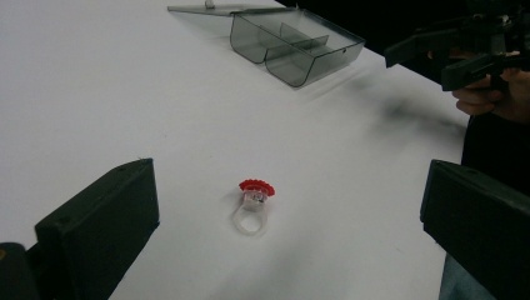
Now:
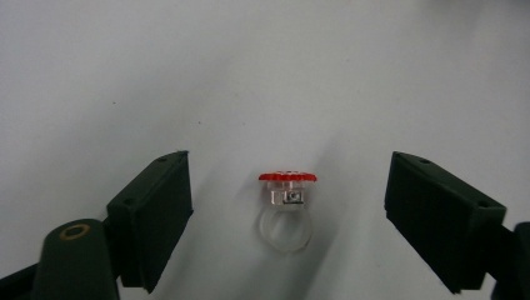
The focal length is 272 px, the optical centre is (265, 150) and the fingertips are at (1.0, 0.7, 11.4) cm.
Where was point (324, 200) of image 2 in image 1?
[281, 215]
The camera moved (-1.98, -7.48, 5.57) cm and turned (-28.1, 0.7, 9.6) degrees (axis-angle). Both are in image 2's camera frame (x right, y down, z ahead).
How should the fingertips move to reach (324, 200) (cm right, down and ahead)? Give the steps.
In image 1: (281, 215)
Lens distortion: small
Without the rotation = (281, 215) rotated by (28.1, -0.7, -9.6) degrees = (277, 76)
Shift in y = 76 - 200 = -124 px
Pixels from centre = 76 - 150 = -74 px
Depth = (focal length × move down - pixels from centre × move ahead) / shift = (272 × (-7.48) - (-74) × 5.57) / (-124) = (-2034.56 - (-412.18)) / (-124) = -1622.38 / (-124) = 13.1 cm
Right of the camera = (x - centre x) × depth / focal length = (324 - 265) × 13.1 / 272 = 2.8 cm
Down from the camera = (y - centre y) × depth / focal length = (200 - 150) × 13.1 / 272 = 2.4 cm
From the fingertips = (right, down, depth) - fingertips = (2.8, 2.4, 13.1) - (1.0, 0.7, 11.4) = (1.8, 1.7, 1.7) cm
Between the fingers? no
